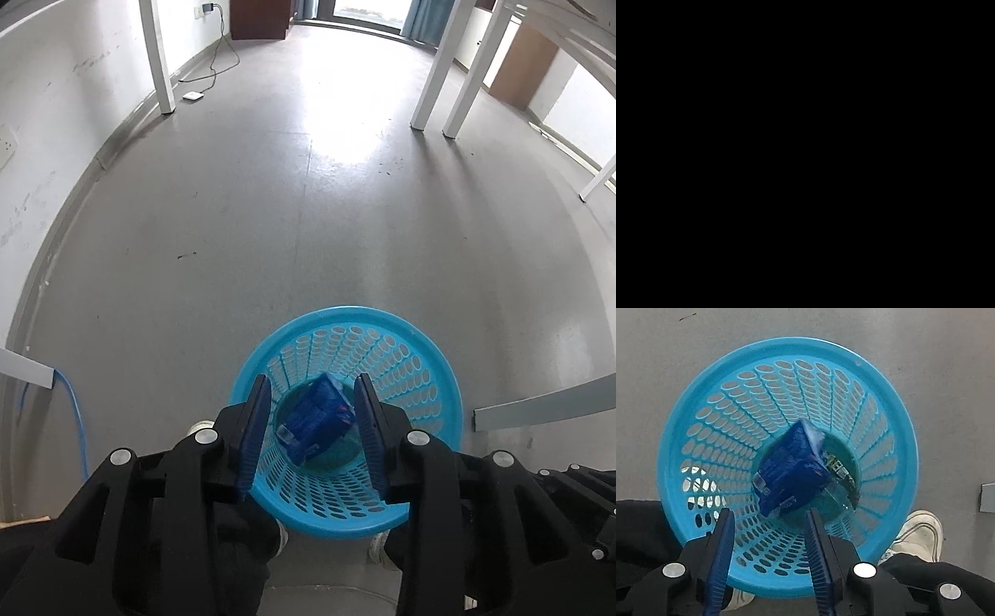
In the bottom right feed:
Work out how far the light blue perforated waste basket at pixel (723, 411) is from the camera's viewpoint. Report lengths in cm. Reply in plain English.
The distance between the lens and the light blue perforated waste basket at pixel (723, 411) is 34.9 cm.
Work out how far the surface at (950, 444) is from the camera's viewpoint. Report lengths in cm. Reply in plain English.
The distance between the lens and the surface at (950, 444) is 48.5 cm.
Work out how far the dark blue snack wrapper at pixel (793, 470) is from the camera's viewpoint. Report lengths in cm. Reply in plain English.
The distance between the lens and the dark blue snack wrapper at pixel (793, 470) is 44.5 cm.
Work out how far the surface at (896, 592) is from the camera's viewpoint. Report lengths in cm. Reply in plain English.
The distance between the lens and the surface at (896, 592) is 7.1 cm.
